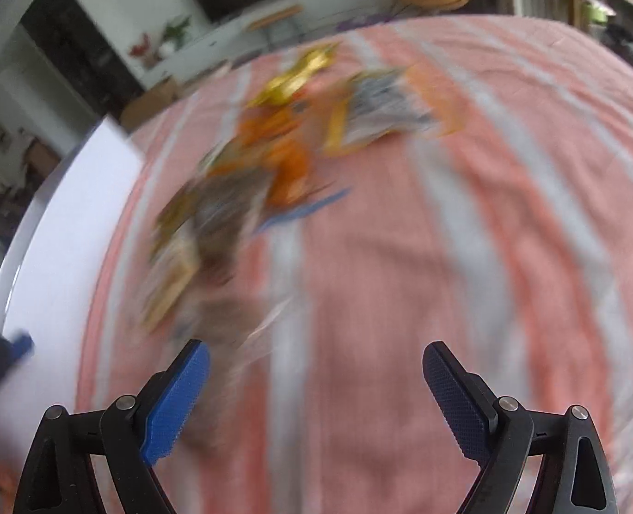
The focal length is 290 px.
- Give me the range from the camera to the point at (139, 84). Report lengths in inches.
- Its depth is about 86.4 in.
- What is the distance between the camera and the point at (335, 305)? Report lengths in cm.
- 15.6 cm.
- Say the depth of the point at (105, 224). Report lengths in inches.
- Around 11.5 in.
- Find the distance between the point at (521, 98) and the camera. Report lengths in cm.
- Estimated at 18.8 cm.
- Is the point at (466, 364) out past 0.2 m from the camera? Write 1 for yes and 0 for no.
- 0
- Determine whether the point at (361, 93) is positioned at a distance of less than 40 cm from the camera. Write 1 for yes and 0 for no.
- 1
